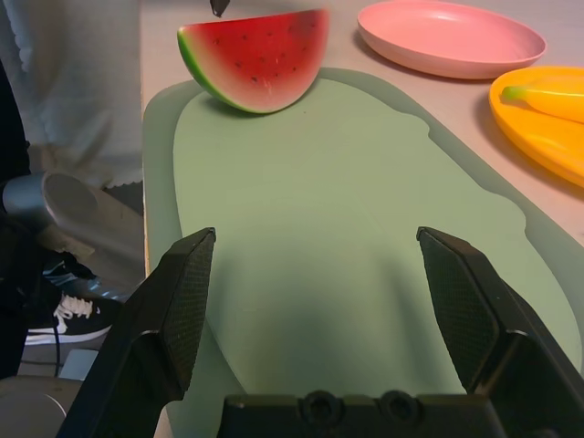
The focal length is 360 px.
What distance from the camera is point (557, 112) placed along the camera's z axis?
28.4 cm

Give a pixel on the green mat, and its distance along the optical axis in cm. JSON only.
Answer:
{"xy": [319, 227], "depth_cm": 19.7}

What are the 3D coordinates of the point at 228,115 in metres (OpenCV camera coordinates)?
(-0.044, -0.078, 0.273)

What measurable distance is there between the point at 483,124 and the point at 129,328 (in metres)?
0.29

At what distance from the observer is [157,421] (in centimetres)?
8.6

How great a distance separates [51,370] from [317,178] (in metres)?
0.84

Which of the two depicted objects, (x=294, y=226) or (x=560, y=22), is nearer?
(x=294, y=226)

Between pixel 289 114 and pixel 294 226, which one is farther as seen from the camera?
pixel 289 114

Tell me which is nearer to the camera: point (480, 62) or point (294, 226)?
point (294, 226)

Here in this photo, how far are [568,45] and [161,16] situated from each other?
479 mm

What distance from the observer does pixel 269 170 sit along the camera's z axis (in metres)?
0.23

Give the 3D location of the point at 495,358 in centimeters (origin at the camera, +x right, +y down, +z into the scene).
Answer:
(4.7, 3.2, 8.1)

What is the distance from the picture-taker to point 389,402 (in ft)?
0.20

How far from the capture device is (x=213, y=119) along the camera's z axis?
0.882ft

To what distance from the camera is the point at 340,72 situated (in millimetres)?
333

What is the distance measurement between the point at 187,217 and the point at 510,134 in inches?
9.00

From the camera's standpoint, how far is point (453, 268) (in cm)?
10.3

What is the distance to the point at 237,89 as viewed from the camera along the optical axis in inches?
9.79
